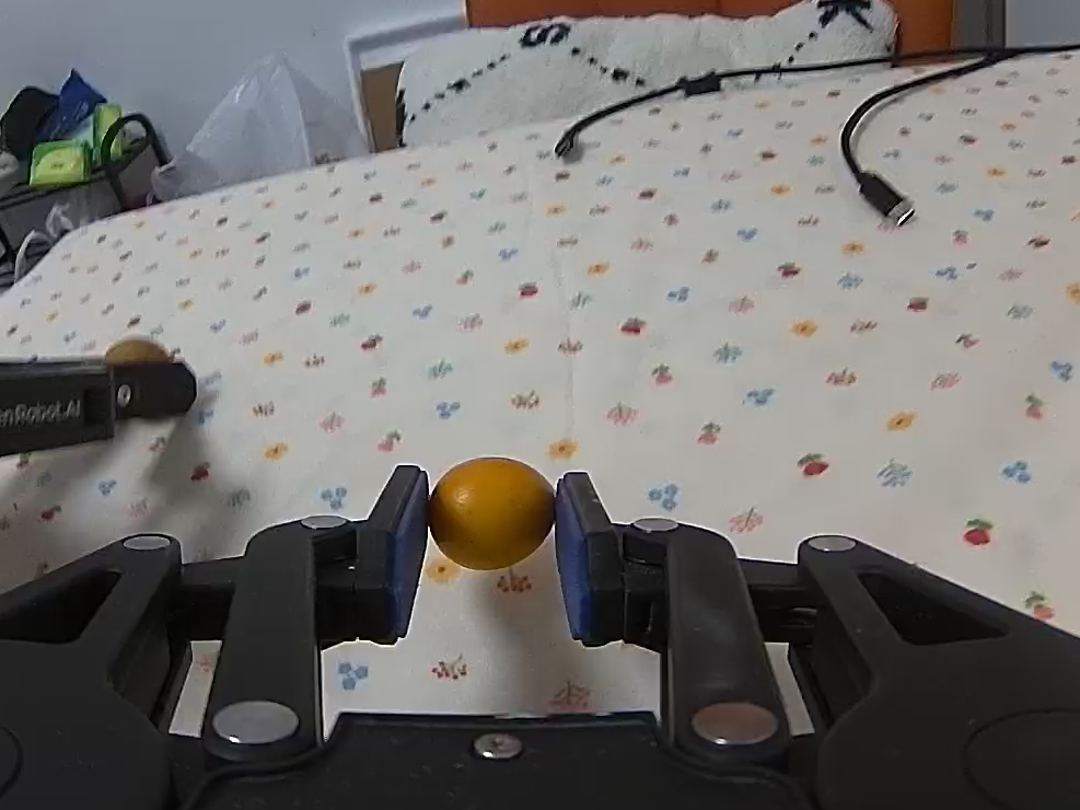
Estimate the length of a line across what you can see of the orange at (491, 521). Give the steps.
True size ≈ 1.9 cm
Edge pixels: (491, 456), (491, 569)
Size in the image = 569 − 456 = 113 px
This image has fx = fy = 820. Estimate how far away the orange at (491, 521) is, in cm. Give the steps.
Distance = focal length × true size / size in the image = 820 × 1.9 / 113 = 13.8 cm
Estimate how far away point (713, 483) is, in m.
0.193
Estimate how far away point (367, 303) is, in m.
0.305
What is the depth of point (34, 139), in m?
1.649
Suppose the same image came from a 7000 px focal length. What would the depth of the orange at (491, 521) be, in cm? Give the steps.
Distance = focal length × true size / size in the image = 7000 × 1.9 / 113 = 117.7 cm
